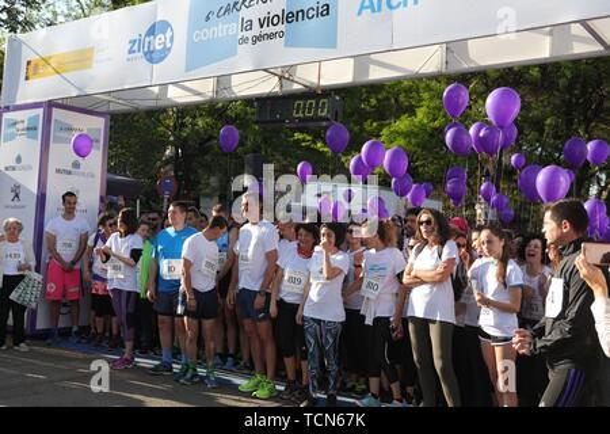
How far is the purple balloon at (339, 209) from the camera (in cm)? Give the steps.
Opposite edges: (339, 200), (339, 222)
True span: about 29.9 cm
Span in pixels = 222 - 200 = 22 px
Focal length: about 640 px
Distance = focal length * true span / span in pixels = 640 * 29.9 / 22 = 869.8 cm
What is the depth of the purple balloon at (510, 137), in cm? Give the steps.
Opposite edges: (510, 125), (509, 147)
True span: about 31.0 cm
Span in pixels = sqrt((510 - 509)^2 + (147 - 125)^2) = 22 px
Distance = focal length * true span / span in pixels = 640 * 31.0 / 22 = 901.8 cm
